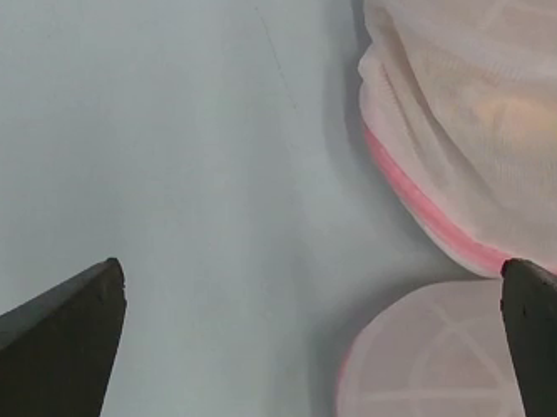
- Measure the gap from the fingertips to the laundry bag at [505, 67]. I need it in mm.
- 200 millimeters
